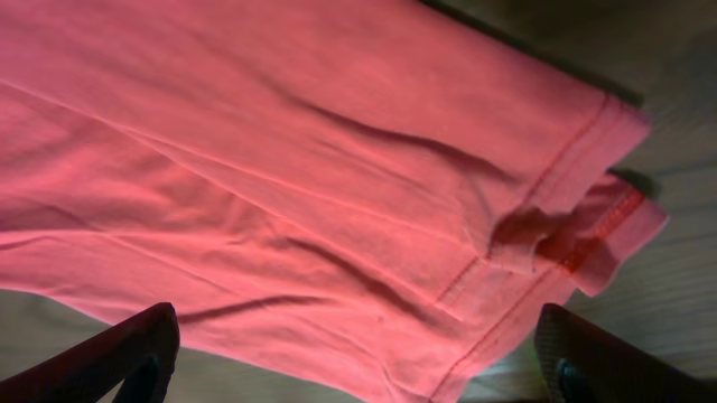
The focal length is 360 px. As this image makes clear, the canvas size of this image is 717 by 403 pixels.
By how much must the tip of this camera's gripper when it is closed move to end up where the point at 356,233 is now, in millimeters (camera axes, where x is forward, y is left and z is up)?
(102, -1, 17)

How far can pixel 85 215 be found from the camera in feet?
0.740

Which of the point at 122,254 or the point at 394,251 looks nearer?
the point at 394,251

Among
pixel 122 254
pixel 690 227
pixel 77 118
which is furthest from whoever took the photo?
pixel 122 254

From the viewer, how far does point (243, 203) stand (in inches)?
7.92

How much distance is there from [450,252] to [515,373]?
0.101 metres

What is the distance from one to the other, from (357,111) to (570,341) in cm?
12.2

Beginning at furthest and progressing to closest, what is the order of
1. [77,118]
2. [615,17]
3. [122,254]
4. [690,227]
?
[122,254] > [77,118] > [690,227] > [615,17]

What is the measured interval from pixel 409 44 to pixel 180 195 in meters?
0.148

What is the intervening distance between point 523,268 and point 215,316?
196mm

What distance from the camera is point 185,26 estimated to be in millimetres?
162

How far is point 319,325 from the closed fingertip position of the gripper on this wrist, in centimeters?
14.5

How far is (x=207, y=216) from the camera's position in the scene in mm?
209

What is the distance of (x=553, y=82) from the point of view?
0.481 feet

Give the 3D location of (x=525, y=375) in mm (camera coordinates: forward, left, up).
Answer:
(224, -106, -109)

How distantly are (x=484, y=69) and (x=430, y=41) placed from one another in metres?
0.025

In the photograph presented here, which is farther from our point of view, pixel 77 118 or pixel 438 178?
pixel 77 118

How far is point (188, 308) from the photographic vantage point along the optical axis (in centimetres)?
24.7

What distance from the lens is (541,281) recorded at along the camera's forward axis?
7.38 inches

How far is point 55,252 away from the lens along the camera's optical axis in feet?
0.802

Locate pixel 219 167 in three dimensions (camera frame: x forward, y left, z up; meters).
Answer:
(0.193, 0.072, 0.017)

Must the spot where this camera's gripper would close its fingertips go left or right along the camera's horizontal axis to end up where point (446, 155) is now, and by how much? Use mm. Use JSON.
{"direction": "right", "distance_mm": 42}

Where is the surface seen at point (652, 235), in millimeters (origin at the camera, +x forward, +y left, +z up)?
(167, -138, -17)

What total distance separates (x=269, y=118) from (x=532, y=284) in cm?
15.9

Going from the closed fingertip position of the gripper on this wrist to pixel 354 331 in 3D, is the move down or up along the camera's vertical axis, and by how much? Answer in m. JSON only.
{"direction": "down", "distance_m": 0.048}

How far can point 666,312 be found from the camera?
0.187m

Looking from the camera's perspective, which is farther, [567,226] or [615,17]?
[567,226]
